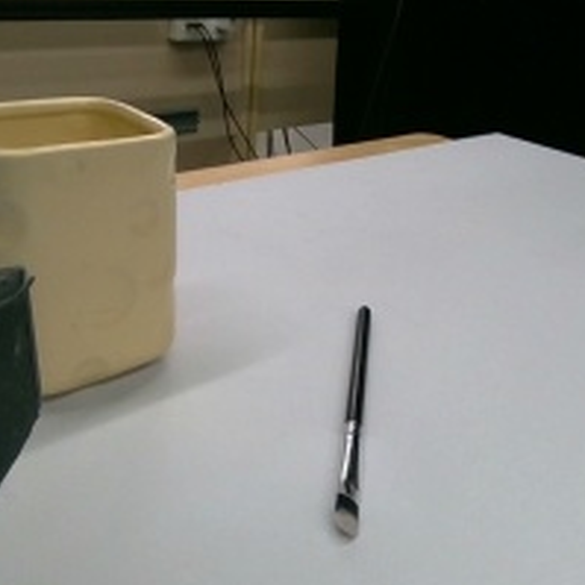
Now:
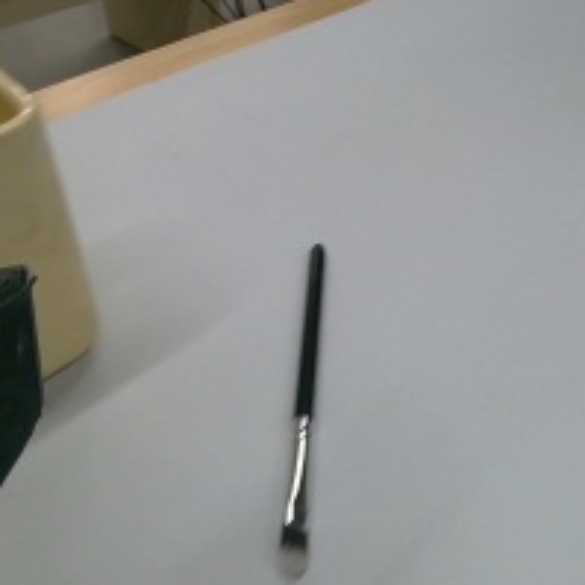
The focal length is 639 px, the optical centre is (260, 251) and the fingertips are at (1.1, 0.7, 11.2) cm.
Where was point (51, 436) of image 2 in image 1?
[123, 419]
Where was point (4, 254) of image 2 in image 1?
[128, 242]
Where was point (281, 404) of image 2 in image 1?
[333, 413]
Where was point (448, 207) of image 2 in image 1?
[477, 292]
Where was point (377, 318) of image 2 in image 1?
[418, 363]
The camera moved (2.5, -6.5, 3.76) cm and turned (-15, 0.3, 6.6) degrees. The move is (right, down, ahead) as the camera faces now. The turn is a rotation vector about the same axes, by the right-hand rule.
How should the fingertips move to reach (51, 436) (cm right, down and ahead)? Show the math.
In image 1: (123, 419)
Lens distortion: small
Without the rotation = (123, 419) rotated by (15, -0.3, -6.6) degrees = (135, 263)
Parallax in y = 263 − 436 = -173 px
Pixels from centre = 263 − 251 = 12 px
Depth = (focal length × move down − pixels from centre × move ahead) ÷ parallax = (639 × (-6.5) − 12 × 3.76) ÷ (-173) = (-4153.5 − 45.12) ÷ (-173) = -4198.62 ÷ (-173) = 24.3 cm
Right of the camera = (x − centre x) × depth ÷ focal length = (51 − 260) × 24.3 ÷ 639 = -7.9 cm
Down from the camera = (y − centre y) × depth ÷ focal length = (436 − 251) × 24.3 ÷ 639 = 7.0 cm
Offset = (right, down, depth) − fingertips = (-7.9, 7.0, 24.3) − (1.1, 0.7, 11.2) = (-9.0, 6.3, 13.1) cm
Between the fingers? no
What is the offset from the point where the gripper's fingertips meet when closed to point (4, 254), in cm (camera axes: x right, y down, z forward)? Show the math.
In image 1: (128, 242)
Lens distortion: small
Without the rotation = (128, 242) rotated by (15, -0.3, -6.6) degrees = (110, 87)
Parallax in y = 87 − 254 = -167 px
Pixels from centre = 87 − 251 = -164 px
Depth = (focal length × move down − pixels from centre × move ahead) ÷ parallax = (639 × (-6.5) − (-164) × 3.76) ÷ (-167) = (-4153.5 − (-616.64)) ÷ (-167) = -3536.86 ÷ (-167) = 21.2 cm
Right of the camera = (x − centre x) × depth ÷ focal length = (4 − 260) × 21.2 ÷ 639 = -8.5 cm
Down from the camera = (y − centre y) × depth ÷ focal length = (254 − 251) × 21.2 ÷ 639 = 0.1 cm
Offset = (right, down, depth) − fingertips = (-8.5, 0.1, 21.2) − (1.1, 0.7, 11.2) = (-9.6, -0.6, 10.0) cm
Between the fingers? no
